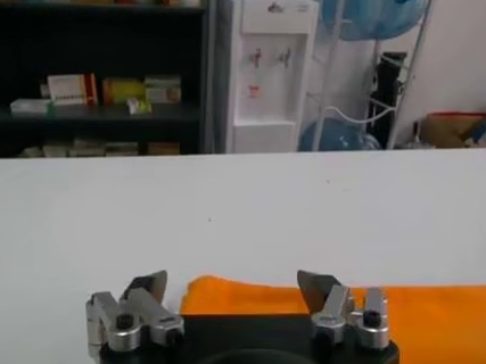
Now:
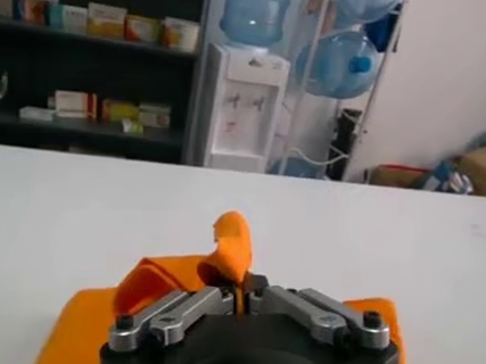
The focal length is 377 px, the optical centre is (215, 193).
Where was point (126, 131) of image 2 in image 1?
[133, 112]
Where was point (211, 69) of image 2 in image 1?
[223, 25]
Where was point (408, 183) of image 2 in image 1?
[465, 131]
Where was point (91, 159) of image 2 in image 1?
[59, 166]
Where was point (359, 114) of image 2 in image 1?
[404, 56]
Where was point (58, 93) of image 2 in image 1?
[51, 79]
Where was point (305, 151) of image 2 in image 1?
[343, 109]
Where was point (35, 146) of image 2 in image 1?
[37, 142]
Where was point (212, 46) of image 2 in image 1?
out of view
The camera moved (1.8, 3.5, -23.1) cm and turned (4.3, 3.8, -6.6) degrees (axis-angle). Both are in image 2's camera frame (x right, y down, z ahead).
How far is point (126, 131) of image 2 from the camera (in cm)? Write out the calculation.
Match in image 1: (133, 112)
Lens distortion: small
With the camera's turn undone = (133, 112) rotated by (-4.3, -3.8, 6.6) degrees = (116, 130)
Disparity in x = 116 - 126 = -10 px
Pixels from centre = 116 - 215 = -99 px
Depth = (focal length * move right - pixels from centre * move ahead) / disparity = (377 * 1.8 - (-99) * (-23.1)) / (-10) = (678.6 - 2286.9) / (-10) = -1608.3 / (-10) = 160.8 cm
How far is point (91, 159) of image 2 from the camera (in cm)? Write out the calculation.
Match in image 1: (59, 166)
Lens distortion: small
With the camera's turn undone = (59, 166) rotated by (-4.3, -3.8, 6.6) degrees = (32, 174)
Disparity in x = 32 - 91 = -59 px
Pixels from centre = 32 - 215 = -183 px
Depth = (focal length * move right - pixels from centre * move ahead) / disparity = (377 * 1.8 - (-183) * (-23.1)) / (-59) = (678.6 - 4227.3) / (-59) = -3548.7 / (-59) = 60.1 cm
